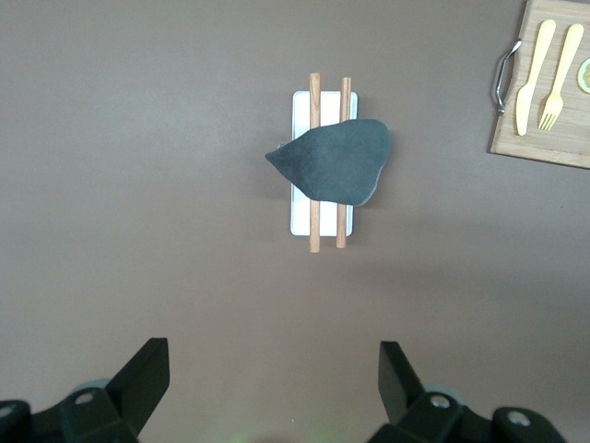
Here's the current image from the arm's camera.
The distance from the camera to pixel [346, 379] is 0.68 metres.
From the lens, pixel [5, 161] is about 0.63 metres away.
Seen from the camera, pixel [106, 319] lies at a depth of 0.67 metres.
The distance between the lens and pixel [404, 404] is 0.12 metres.
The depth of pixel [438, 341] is 0.66 metres.
